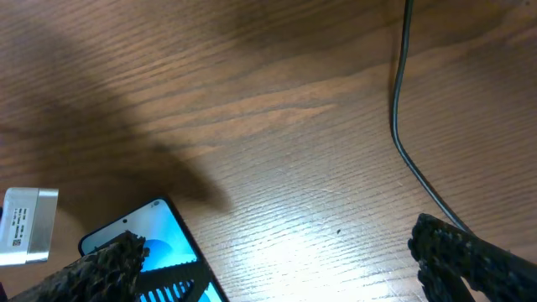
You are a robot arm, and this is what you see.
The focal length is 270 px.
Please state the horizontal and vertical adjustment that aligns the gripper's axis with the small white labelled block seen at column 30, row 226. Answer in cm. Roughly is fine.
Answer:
left 13 centimetres, down 3 centimetres
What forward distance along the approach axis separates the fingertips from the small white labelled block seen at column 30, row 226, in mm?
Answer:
49 millimetres
